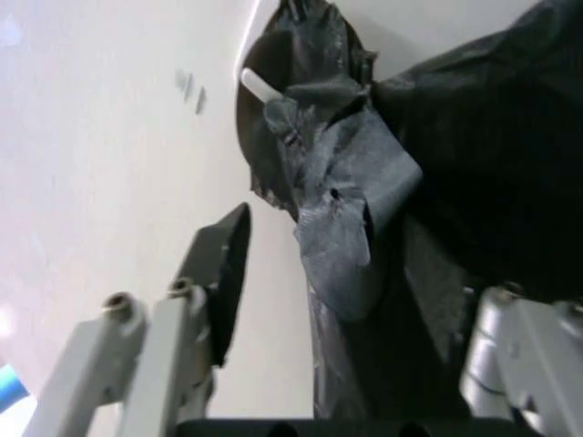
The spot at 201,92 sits 20.8cm from the camera.
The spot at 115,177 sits 28.4cm from the camera.
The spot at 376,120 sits 11.7cm from the camera.
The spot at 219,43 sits 19.1cm from the camera.
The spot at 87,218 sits 32.7cm from the camera.
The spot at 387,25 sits 14.0cm from the camera.
